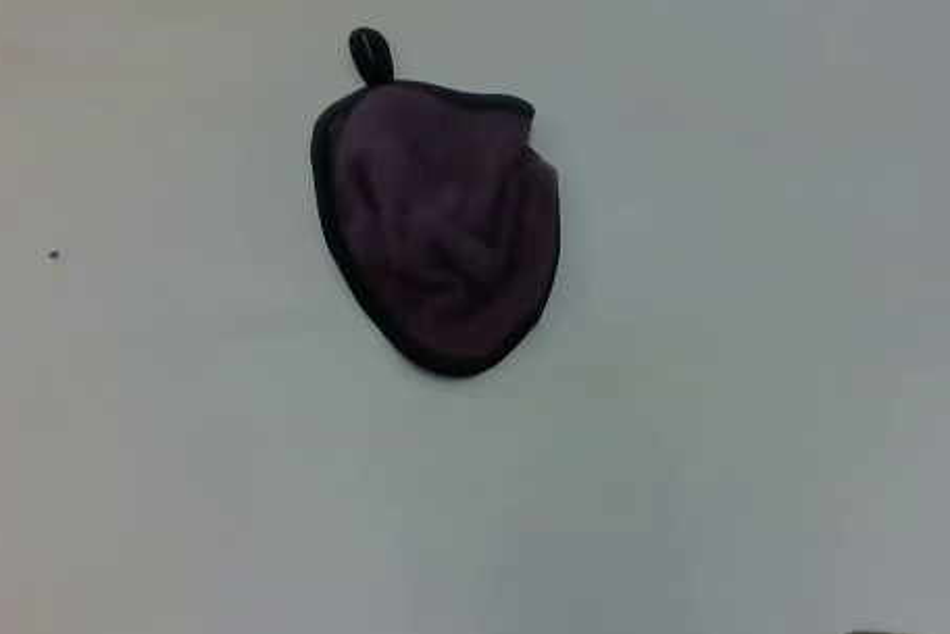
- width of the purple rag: 5.2 inches.
